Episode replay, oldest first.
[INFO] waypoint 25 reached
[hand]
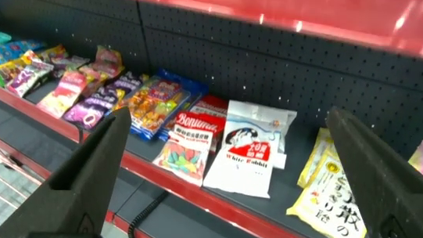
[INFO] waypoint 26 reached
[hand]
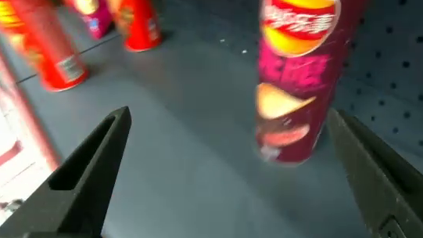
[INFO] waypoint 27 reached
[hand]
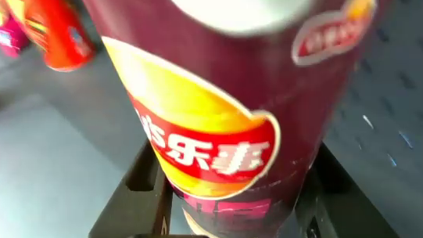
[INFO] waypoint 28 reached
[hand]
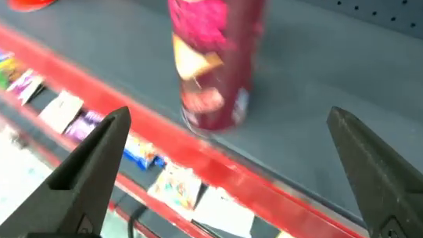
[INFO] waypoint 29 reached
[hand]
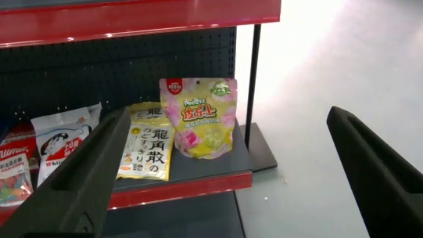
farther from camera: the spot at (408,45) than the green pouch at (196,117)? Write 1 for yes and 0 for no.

1

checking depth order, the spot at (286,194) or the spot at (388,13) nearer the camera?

the spot at (286,194)

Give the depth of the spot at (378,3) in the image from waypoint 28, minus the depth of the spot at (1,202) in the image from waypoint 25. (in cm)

-72 cm

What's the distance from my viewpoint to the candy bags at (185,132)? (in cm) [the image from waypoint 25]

around 61 cm

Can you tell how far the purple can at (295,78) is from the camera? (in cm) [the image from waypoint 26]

around 18 cm

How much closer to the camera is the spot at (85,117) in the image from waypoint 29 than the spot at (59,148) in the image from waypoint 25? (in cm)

47 cm

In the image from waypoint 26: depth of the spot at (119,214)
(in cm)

around 24 cm

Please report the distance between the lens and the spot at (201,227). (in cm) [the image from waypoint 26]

around 23 cm

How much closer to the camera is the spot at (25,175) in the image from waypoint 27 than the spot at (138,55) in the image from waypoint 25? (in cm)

58 cm

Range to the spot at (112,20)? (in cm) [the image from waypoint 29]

around 31 cm

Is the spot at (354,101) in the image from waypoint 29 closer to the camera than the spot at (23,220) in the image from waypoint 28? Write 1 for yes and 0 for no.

0

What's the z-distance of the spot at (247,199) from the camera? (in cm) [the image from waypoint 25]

around 52 cm

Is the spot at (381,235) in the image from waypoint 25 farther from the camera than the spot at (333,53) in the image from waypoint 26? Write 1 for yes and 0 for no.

0

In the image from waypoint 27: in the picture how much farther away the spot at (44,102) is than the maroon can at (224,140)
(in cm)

around 25 cm

